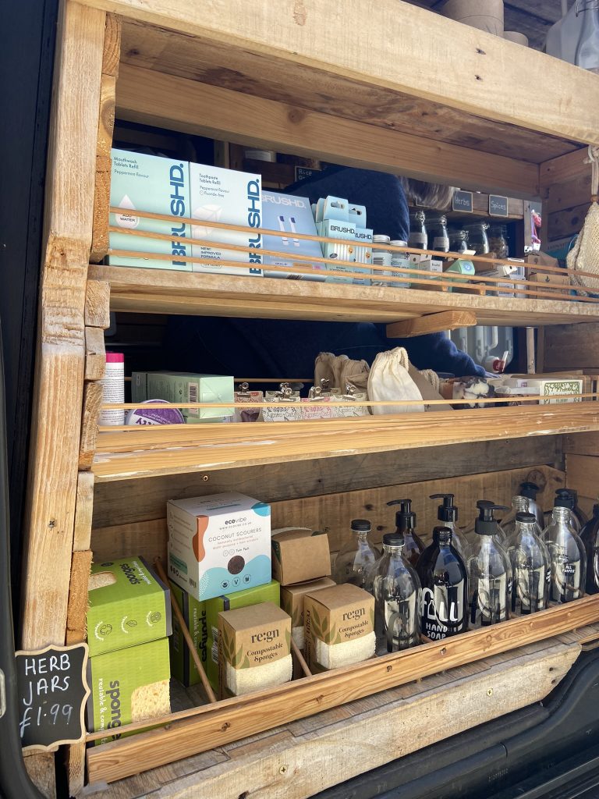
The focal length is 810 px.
Looking at this photo, what's the depth of the wooden dowel rod at [186, 634]?
Answer: Approximately 1.31 m.
The ecovibe coconut scourers box at [219, 543] or the glass pump bottle at [489, 571]: which one is nearer the camera?
Answer: The ecovibe coconut scourers box is closer to the camera.
What would a ruler say the clear glass bottle at [396, 598] is, lengthwise?
Answer: 0.21 m.
I'd like the distance from the camera to the clear glass bottle at [396, 598].
Answer: About 1.45 m from the camera.
